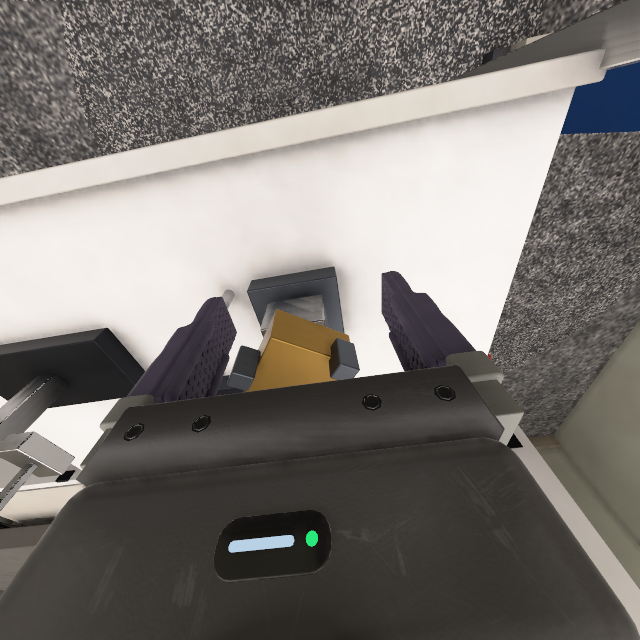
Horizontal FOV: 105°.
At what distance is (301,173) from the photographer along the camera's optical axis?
0.822 feet

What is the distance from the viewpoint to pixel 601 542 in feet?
3.434

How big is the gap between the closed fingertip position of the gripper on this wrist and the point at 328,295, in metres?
0.151

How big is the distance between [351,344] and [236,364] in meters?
0.104

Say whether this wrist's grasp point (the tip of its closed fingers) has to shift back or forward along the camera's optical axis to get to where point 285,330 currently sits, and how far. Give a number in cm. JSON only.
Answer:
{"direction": "forward", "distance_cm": 7.0}

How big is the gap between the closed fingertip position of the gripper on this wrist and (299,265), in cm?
16.7

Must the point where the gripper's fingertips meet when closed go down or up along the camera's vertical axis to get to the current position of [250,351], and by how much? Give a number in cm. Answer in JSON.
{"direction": "down", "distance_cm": 3.9}

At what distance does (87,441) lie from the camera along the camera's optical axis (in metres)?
0.529

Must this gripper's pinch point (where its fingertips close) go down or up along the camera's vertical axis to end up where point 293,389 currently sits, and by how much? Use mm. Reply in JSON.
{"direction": "down", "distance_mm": 29}

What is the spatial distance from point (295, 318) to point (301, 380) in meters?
0.061

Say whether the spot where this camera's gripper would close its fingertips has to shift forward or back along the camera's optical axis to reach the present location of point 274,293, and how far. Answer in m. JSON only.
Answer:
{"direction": "forward", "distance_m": 0.144}

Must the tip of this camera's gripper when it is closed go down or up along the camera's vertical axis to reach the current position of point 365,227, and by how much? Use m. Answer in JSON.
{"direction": "up", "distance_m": 0.097}

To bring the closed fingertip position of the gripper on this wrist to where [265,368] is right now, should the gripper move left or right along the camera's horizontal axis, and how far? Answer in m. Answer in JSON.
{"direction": "left", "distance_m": 0.042}

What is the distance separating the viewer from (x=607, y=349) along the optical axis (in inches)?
64.05

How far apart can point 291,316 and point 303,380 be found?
0.211ft

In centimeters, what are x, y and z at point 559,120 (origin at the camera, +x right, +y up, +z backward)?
(22.7, 18.9, -23.2)

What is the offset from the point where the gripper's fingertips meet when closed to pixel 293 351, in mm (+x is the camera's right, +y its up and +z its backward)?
(-14, -38, -65)

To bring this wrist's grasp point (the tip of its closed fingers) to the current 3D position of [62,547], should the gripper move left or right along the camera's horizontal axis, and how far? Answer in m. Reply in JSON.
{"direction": "left", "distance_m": 0.036}

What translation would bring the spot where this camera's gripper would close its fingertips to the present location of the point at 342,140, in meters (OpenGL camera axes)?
(0.031, 0.163, -0.083)

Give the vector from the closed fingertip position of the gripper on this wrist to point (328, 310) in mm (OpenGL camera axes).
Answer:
(20, 2, -161)
